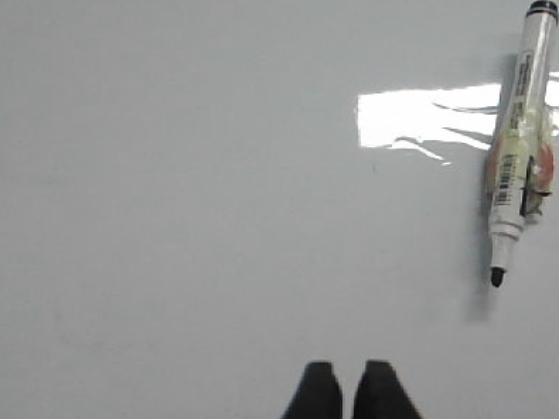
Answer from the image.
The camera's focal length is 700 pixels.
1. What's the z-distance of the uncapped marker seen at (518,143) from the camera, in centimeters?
About 29.0 centimeters from the camera.
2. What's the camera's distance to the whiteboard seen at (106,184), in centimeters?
Close to 32.4 centimeters.
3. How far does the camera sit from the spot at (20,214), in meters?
Around 0.321 meters.
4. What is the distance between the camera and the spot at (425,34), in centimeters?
It's about 34.2 centimeters away.
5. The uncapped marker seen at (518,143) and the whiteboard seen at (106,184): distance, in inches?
About 7.2 inches apart.
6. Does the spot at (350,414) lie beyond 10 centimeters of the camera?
yes
